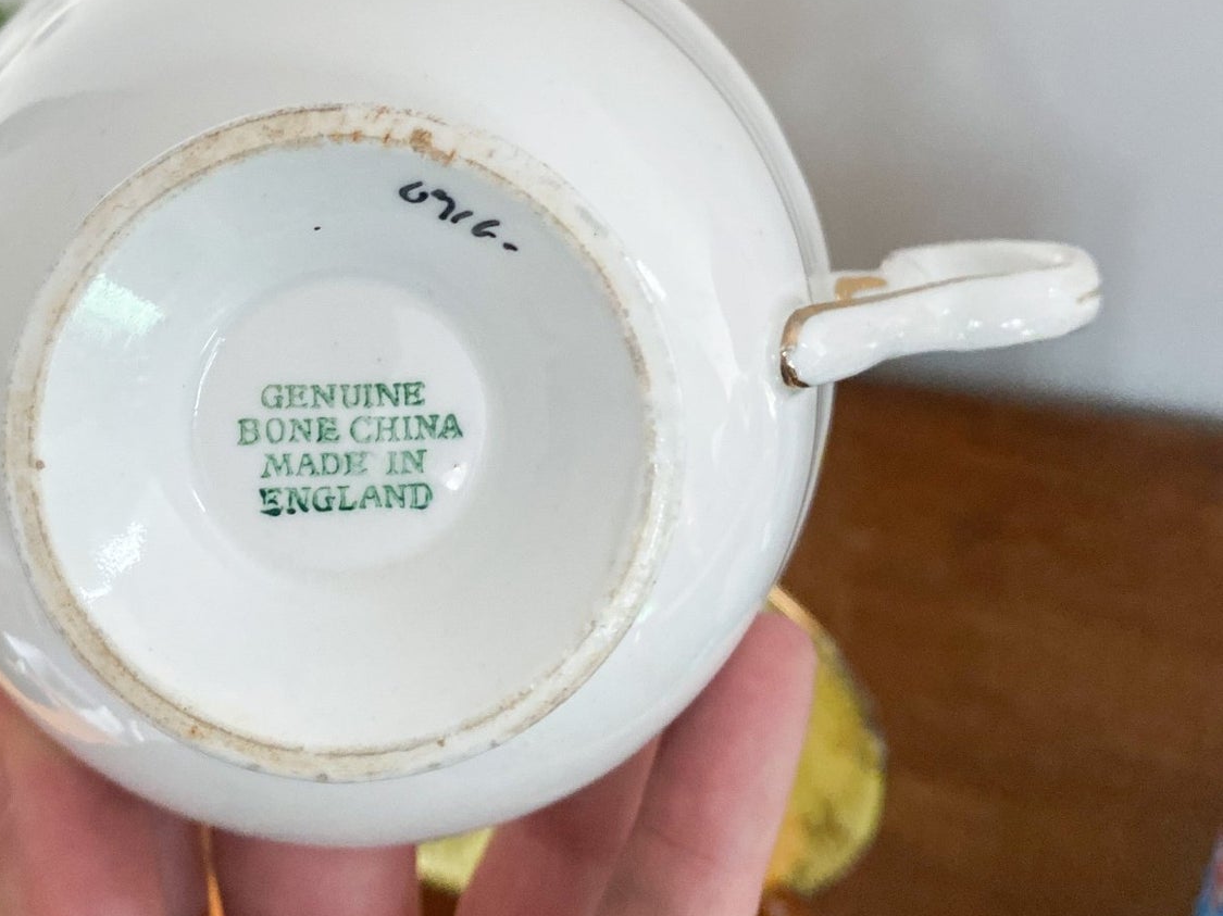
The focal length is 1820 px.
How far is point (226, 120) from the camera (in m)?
0.151
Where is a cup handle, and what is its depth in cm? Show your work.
Pixel: (940, 306)
Edges: (782, 343), (1096, 273)
Apparent span = sqrt((1096 - 782)^2 + (343 - 273)^2) = 322 px
True span: about 2.8 cm
Distance from the camera = focal length * true span / apparent span = 1820 * 2.8 / 322 = 15.8 cm
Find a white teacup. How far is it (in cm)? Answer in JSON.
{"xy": [382, 354], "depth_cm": 16.6}
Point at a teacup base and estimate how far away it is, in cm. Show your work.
Pixel: (339, 440)
Edges: (309, 113), (377, 773)
Apparent span = sqrt((377 - 309)^2 + (773 - 113)^2) = 663 px
True span: about 5.9 cm
Distance from the camera = focal length * true span / apparent span = 1820 * 5.9 / 663 = 16.2 cm
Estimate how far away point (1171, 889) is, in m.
0.239
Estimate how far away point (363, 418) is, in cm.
16.6
